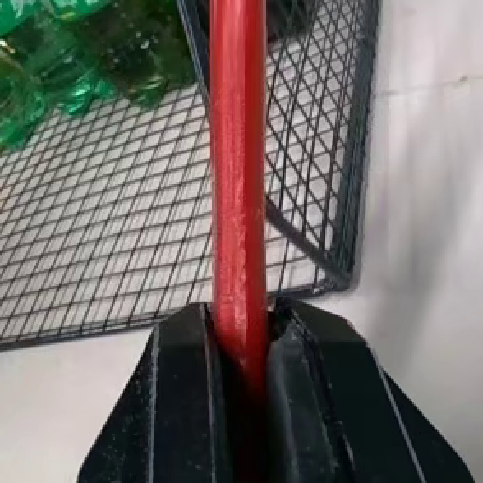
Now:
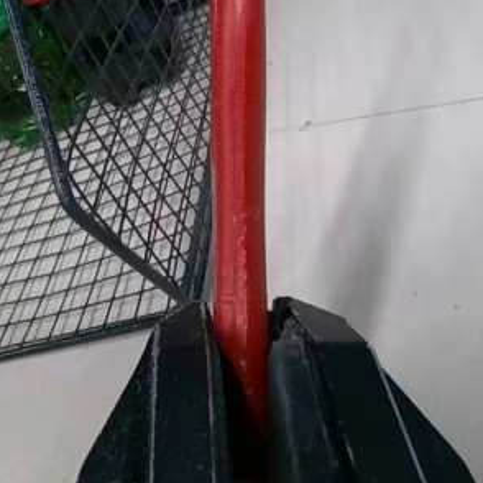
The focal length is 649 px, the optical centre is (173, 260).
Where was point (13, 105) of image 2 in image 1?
[136, 64]
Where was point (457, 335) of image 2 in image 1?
out of view
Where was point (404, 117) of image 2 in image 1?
out of view
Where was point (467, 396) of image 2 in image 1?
out of view
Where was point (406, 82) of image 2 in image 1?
out of view
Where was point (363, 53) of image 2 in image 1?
out of view
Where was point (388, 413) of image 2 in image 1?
on the gripper
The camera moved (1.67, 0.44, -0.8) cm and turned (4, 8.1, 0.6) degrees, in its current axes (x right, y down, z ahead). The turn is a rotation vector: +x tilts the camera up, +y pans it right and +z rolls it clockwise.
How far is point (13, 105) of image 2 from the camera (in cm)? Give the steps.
In image 1: (136, 64)
Lens distortion: small
Without the rotation = (136, 64) rotated by (-4, -8.1, -0.6) degrees = (42, 110)
Shift in x = 42 − 13 = 29 px
Pixels from centre = 42 − 173 = -131 px
Depth = (focal length × move right − pixels from centre × move ahead) ÷ shift = (649 × 1.67 − (-131) × (-0.8)) ÷ 29 = (1083.83 − 104.8) ÷ 29 = 979.03 ÷ 29 = 33.8 cm
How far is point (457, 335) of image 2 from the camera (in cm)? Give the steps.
In image 1: out of view, so can't triangulate
Depth ≈ 17.0 cm
